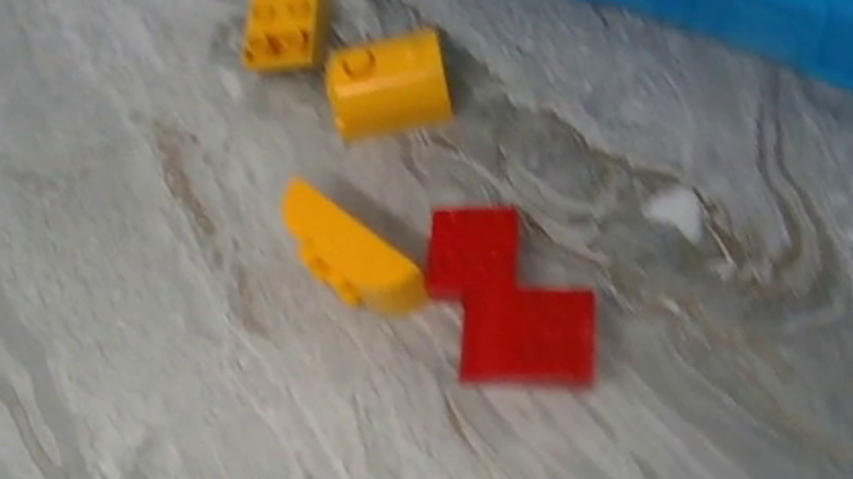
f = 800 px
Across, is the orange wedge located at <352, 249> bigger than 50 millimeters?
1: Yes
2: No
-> 2
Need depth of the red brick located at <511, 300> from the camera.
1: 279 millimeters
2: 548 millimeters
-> 1
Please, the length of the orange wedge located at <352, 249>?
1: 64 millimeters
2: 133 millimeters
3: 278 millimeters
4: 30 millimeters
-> 1
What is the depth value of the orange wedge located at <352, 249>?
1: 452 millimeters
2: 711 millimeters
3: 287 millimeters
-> 3
